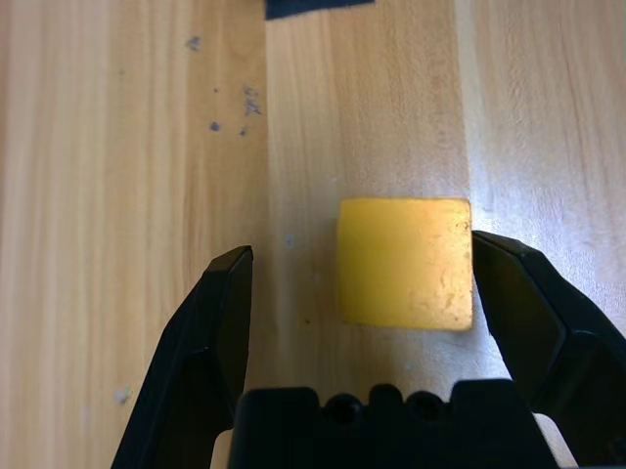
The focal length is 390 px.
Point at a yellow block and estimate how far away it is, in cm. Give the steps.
Pixel: (405, 263)
Edges: (336, 264), (471, 264)
Size in the image = 471 - 336 = 135 px
Real size ≈ 3.8 cm
Distance = focal length · real size / size in the image = 390 · 3.8 / 135 = 11.0 cm
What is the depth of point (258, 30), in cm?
17.0
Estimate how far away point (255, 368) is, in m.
0.16
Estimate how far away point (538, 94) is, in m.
0.15
